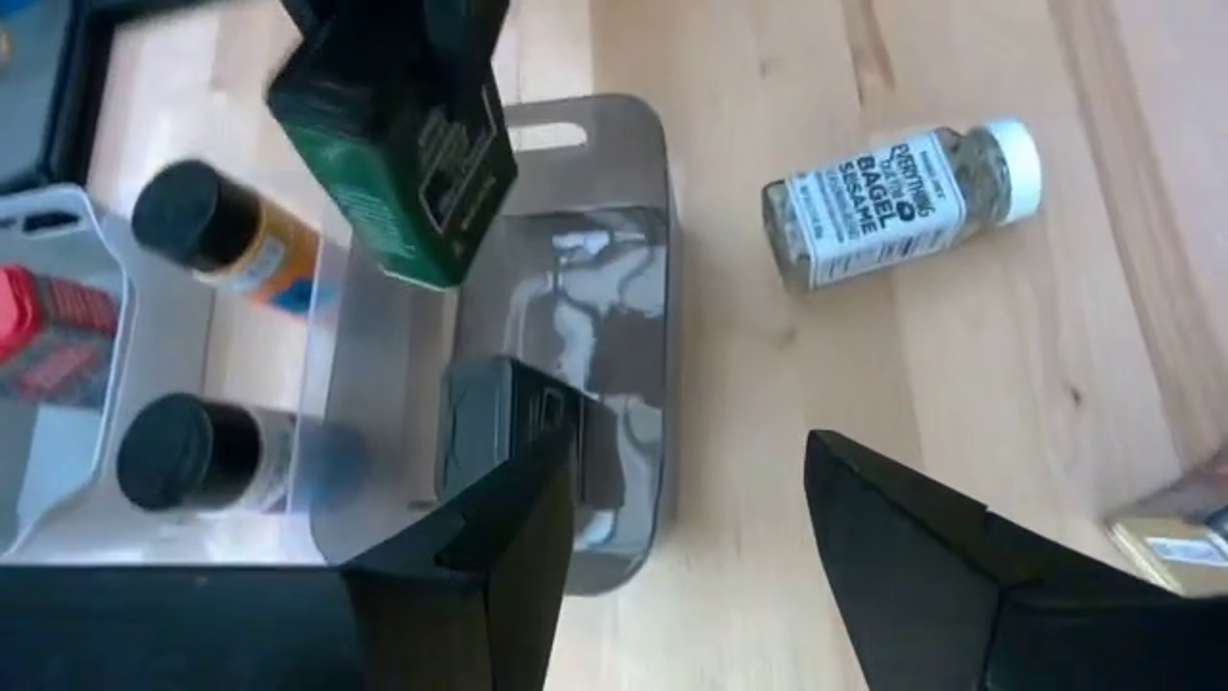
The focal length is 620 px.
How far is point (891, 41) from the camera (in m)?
0.322
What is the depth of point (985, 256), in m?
0.284
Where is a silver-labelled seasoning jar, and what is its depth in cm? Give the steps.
Pixel: (864, 214)
Edge pixels: (886, 147), (922, 254)
Size in pixels = sqrt((922 - 886)^2 + (254 - 147)^2) = 113 px
Physical size: about 5.0 cm
Depth = focal length * physical size / size in pixels = 620 * 5.0 / 113 = 27.4 cm
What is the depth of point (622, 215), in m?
0.334
